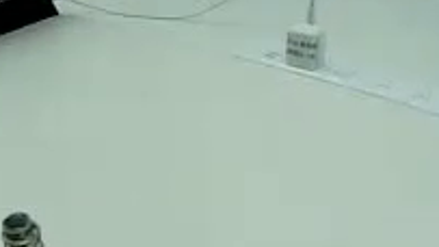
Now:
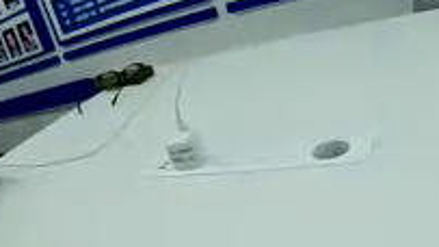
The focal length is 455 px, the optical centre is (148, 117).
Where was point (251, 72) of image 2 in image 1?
[365, 3]
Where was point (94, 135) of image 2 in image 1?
[180, 4]
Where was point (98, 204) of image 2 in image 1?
[185, 71]
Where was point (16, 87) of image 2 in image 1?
out of view
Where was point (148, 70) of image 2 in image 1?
out of view
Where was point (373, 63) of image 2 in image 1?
out of view
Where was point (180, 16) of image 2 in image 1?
out of view
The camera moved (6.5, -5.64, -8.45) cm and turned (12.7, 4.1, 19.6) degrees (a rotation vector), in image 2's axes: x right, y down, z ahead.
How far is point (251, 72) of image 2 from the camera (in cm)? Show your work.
Same point in image 1: (365, 3)
Lens distortion: too large to triangulate
Depth by eye ≈ 85.1 cm
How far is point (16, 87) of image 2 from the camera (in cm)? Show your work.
Same point in image 1: out of view, so can't triangulate
Depth by eye ≈ 354.2 cm
